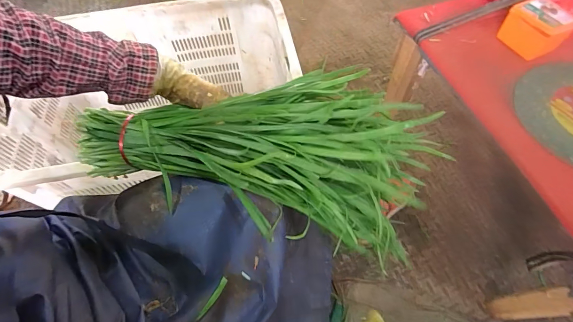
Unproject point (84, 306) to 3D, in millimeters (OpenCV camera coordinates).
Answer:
(-211, 152, 327)

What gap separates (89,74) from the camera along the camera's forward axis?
379 millimetres

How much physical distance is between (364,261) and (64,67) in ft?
2.515

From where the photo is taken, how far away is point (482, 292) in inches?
31.23

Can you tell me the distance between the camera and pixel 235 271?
0.459m

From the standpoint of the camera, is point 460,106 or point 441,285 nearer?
point 441,285

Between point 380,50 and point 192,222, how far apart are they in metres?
1.096

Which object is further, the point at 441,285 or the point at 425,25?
the point at 441,285

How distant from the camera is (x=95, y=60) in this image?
14.84 inches

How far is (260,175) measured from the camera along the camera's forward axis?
38.6 centimetres

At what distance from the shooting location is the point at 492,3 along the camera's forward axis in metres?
0.711

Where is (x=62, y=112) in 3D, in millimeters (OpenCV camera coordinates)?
(-630, -136, 877)

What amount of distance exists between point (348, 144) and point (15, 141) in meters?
0.761

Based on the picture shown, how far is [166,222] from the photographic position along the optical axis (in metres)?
0.425

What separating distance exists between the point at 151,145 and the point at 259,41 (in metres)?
0.614

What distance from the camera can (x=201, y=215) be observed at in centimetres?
44.4

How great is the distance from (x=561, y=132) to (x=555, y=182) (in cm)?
10.6

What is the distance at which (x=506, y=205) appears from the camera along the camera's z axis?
3.044 ft

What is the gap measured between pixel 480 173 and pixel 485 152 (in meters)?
0.081

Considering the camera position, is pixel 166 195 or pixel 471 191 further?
pixel 471 191

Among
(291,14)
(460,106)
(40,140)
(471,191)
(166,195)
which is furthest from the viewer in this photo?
(291,14)

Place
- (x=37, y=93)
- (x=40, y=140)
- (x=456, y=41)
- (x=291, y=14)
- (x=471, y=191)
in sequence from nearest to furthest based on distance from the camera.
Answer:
(x=37, y=93)
(x=456, y=41)
(x=40, y=140)
(x=471, y=191)
(x=291, y=14)

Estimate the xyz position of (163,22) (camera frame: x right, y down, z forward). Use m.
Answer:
(-0.331, -0.373, 0.836)
